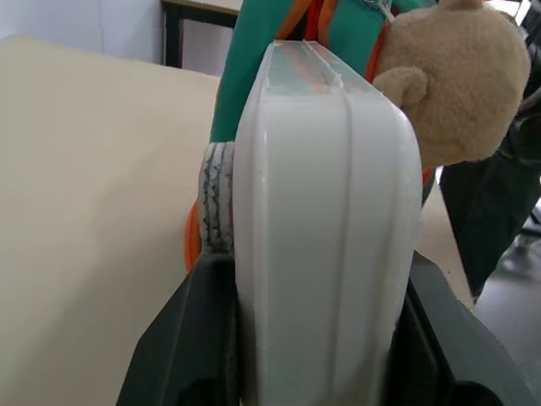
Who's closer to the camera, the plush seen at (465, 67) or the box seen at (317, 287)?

The box.

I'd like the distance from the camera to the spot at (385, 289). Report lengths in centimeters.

Approximately 6.0 cm.

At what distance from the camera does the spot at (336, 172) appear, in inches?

Approximately 2.3 in.

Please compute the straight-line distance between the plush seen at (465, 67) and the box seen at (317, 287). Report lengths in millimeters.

Approximately 159 mm.

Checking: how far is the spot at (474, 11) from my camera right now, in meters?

Approximately 0.184 m.

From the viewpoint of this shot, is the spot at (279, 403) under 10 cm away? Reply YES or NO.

YES.

